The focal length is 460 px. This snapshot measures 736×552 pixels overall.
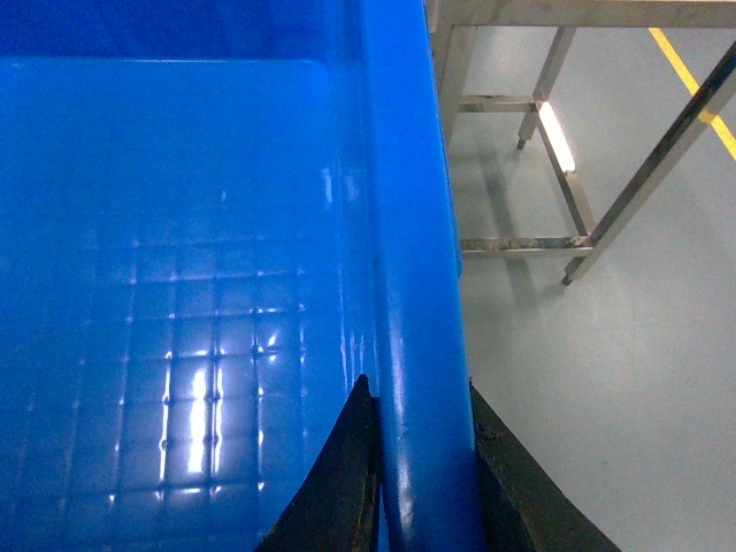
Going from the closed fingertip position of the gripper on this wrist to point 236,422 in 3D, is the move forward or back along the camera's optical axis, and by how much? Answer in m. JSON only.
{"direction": "forward", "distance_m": 0.119}

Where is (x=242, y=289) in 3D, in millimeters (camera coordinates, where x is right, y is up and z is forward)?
(-70, -2, 242)

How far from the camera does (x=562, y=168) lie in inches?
50.72

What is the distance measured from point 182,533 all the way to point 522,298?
1165mm

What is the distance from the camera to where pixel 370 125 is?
0.094 meters

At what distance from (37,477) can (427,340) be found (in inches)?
8.63

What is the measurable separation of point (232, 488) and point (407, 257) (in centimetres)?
17.5

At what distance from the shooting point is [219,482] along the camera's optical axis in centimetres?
21.2

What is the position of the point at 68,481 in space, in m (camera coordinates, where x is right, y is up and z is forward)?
(-0.140, -0.089, 0.209)

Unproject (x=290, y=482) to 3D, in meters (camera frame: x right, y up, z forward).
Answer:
(-0.040, -0.091, 0.213)

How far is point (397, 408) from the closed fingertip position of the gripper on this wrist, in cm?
2.3

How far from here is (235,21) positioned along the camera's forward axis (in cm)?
25.7

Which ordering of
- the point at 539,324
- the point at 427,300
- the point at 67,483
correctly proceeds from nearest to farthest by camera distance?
the point at 427,300 → the point at 67,483 → the point at 539,324

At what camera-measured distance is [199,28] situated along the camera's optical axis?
10.19 inches

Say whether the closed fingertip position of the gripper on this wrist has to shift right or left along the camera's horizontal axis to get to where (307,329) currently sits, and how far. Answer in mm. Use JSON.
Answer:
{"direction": "left", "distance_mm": 44}

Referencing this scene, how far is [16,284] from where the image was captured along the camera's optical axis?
234 millimetres

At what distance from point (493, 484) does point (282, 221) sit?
209 millimetres

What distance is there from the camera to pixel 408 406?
3.10 inches

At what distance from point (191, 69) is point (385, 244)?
25.4 cm

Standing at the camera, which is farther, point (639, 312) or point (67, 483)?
point (639, 312)

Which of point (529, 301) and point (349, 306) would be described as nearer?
point (349, 306)

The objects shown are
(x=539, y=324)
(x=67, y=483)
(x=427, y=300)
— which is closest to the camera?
(x=427, y=300)

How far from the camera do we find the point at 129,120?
0.869 feet

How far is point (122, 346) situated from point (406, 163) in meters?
0.199

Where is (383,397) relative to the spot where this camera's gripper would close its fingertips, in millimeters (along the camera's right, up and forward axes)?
(-8, 3, -21)

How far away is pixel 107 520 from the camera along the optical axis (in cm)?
20.4
